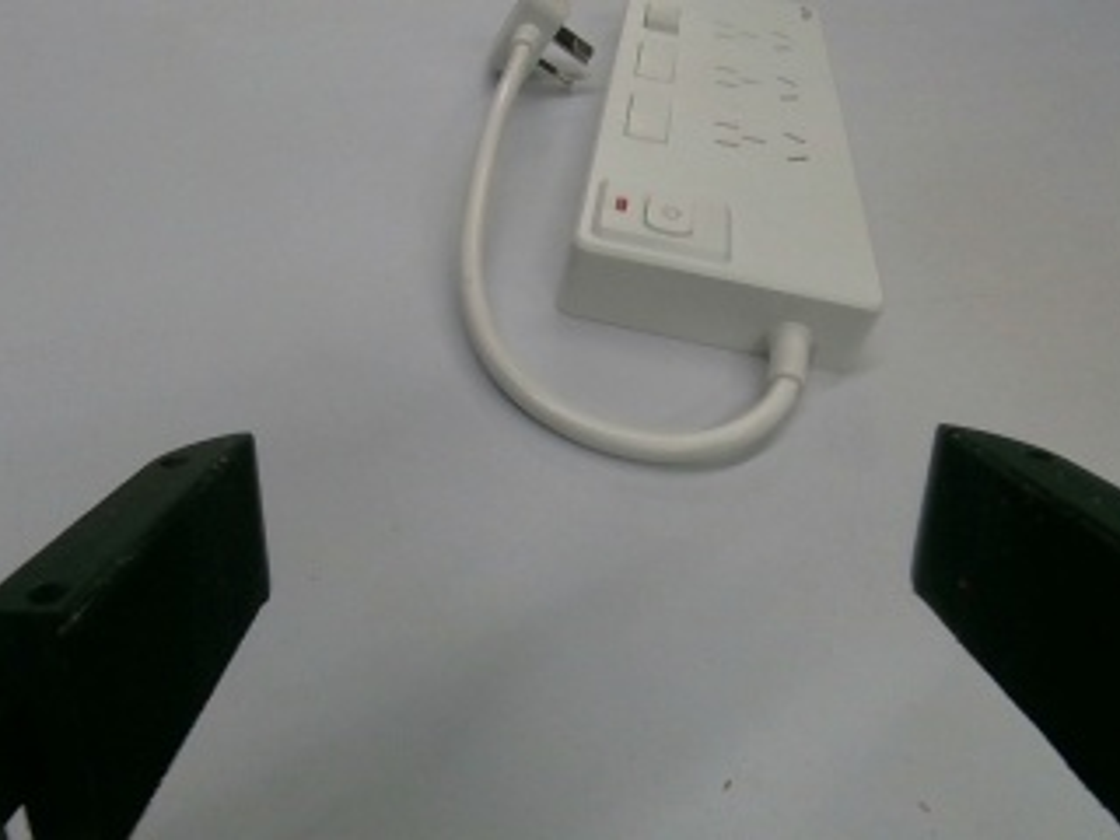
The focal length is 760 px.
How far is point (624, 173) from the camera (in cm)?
22.8
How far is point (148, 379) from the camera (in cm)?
18.9
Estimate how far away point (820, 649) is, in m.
0.160
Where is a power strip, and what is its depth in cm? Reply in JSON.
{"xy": [726, 243], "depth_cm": 20.9}
